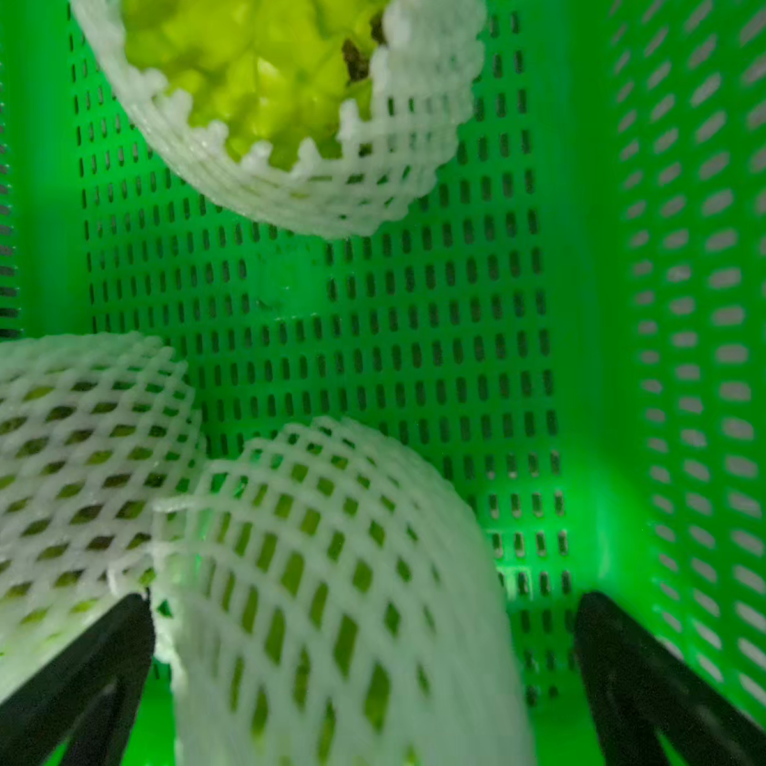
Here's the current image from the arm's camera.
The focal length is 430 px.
**Question:** What horizontal-and-vertical displacement aligns the gripper with the green basket at (640, 328)?
A. 3.1 inches to the right; 1.8 inches up
B. 3.1 inches to the left; 1.8 inches up
C. 3.1 inches to the left; 1.8 inches down
D. 3.1 inches to the right; 1.8 inches down
**Answer:** A.

**Question:** Can you tell how far the green basket at (640, 328) is from the camera?
A. 8.2 inches
B. 1.6 inches
C. 4.7 inches
D. 2.7 inches
**Answer:** C.

